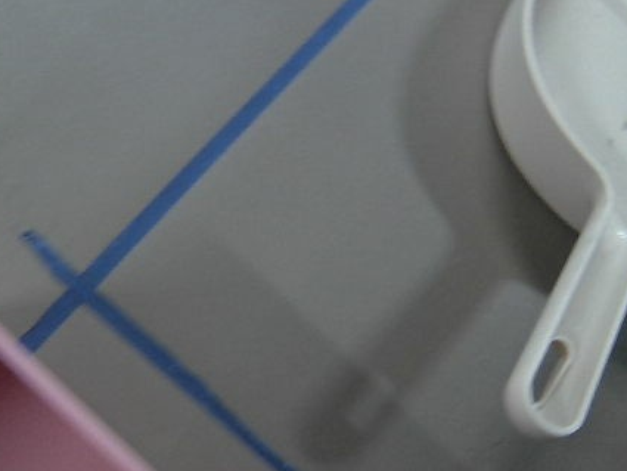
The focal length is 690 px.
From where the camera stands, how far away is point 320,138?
355 millimetres

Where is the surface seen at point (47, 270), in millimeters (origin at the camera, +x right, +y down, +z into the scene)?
(-122, 16, 310)

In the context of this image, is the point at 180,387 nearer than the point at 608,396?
Yes

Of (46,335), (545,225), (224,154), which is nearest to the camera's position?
(46,335)

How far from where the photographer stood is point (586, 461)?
356 mm

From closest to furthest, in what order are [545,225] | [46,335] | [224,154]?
[46,335] → [224,154] → [545,225]

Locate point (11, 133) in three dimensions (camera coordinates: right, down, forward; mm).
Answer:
(-142, -48, 320)

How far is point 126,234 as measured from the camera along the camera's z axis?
12.69 inches

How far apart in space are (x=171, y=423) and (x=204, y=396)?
0.062ft

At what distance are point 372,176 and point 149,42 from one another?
5.17 inches

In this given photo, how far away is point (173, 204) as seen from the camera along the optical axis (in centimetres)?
33.1

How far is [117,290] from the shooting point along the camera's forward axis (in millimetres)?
315

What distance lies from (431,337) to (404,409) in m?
0.039

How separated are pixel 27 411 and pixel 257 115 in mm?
178

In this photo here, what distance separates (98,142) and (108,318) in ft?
0.279

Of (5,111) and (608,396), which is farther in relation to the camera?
(608,396)

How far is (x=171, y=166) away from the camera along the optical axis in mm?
335

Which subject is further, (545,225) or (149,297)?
(545,225)

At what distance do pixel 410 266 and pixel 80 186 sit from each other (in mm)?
168

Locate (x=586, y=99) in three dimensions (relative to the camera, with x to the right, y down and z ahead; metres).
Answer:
(0.158, -0.079, 0.409)

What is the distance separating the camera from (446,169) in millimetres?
371

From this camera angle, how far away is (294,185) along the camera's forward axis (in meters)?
0.347

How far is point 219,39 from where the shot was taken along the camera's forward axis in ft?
1.162
